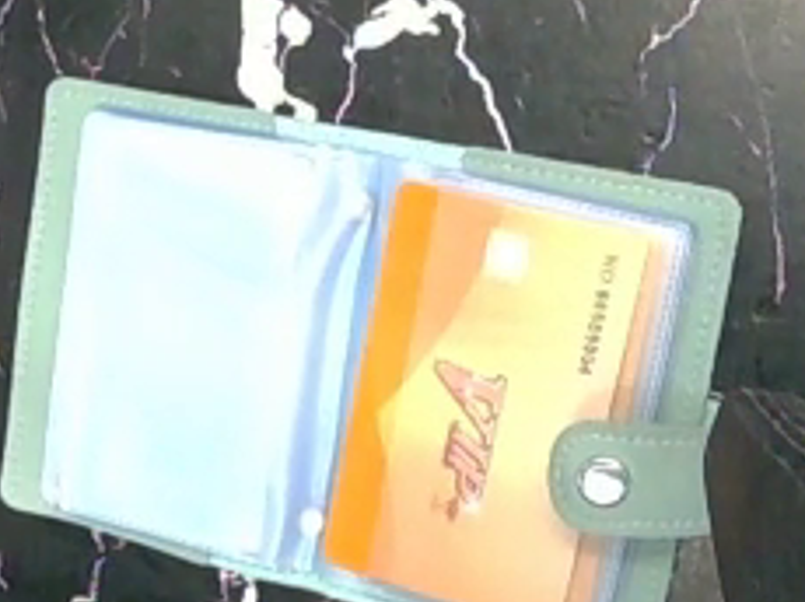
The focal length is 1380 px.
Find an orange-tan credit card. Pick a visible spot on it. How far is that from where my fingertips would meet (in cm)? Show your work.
Where the fingertips would meet: pixel (308, 417), depth ≈ 14.9 cm
Orange-tan credit card: pixel (502, 299), depth ≈ 28.3 cm
Ahead = object depth - fingertip depth = 28.3 - 14.9 = 13.4 cm
Right of the fingertips ≈ 3.2 cm
Down from the fingertips ≈ -0.9 cm
Distance = √(ahead² + right² + down²) = √(13.4² + 3.2² + (-0.9)²) = 13.8 cm
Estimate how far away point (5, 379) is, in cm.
33.6
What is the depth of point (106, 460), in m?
0.32
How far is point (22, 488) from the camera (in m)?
0.33
